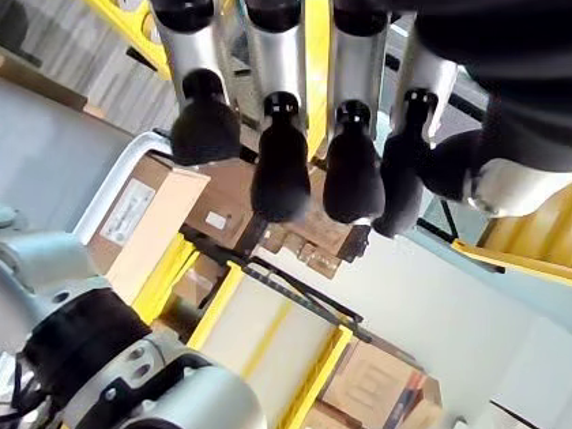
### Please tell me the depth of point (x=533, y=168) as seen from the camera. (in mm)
Around 97 mm.

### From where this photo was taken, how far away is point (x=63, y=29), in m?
I'd estimate 1.086 m.

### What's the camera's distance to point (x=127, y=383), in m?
I'd estimate 0.295 m.

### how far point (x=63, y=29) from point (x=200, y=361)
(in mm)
Best guess: 1066 mm.

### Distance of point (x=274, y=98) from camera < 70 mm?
No

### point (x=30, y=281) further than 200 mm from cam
Yes

